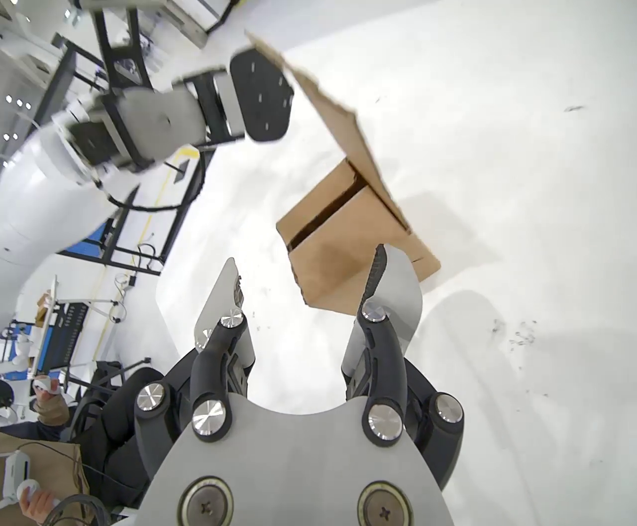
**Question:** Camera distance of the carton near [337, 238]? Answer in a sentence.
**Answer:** The z-distance from the camera to the carton near [337, 238] is 0.147 m.

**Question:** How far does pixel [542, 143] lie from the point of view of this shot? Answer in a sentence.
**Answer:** The distance between the lens and pixel [542, 143] is 0.156 m.

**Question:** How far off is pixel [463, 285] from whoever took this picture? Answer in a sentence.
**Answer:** In camera coordinates, pixel [463, 285] has a depth of 0.172 m.

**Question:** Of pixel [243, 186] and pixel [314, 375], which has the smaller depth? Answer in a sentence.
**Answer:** Between pixel [243, 186] and pixel [314, 375], the lens is nearest to pixel [314, 375].

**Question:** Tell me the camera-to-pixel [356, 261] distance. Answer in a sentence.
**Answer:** Pixel [356, 261] appears at a camera distance of 0.143 m.

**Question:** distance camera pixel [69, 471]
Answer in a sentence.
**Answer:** From the viewpoint of this photo, pixel [69, 471] is 0.796 m away.

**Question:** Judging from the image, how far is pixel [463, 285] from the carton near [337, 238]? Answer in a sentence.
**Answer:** The distance separating pixel [463, 285] and the carton near [337, 238] is roughly 0.109 m.

